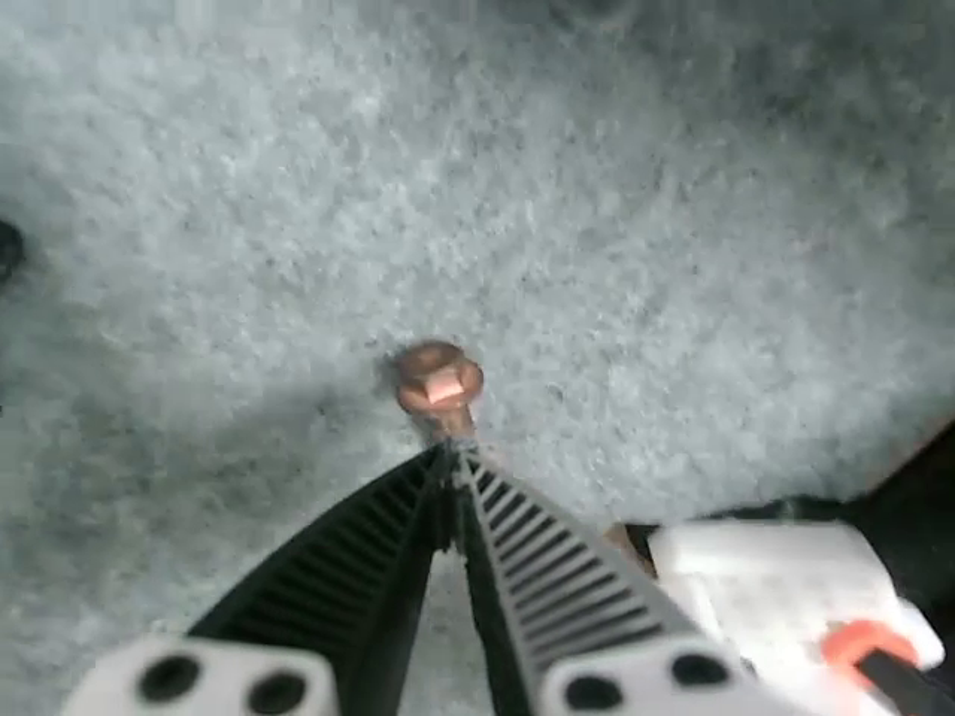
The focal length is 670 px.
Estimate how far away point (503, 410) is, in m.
0.17
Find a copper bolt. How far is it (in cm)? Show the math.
Location: (439, 381)
Endpoints: (399, 390), (481, 390)
Apparent span = 481 - 399 = 82 px
Real span: about 1.9 cm
Depth = focal length * real span / apparent span = 670 * 1.9 / 82 = 15.5 cm
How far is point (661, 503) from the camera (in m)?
0.18
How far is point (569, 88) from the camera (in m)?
0.14
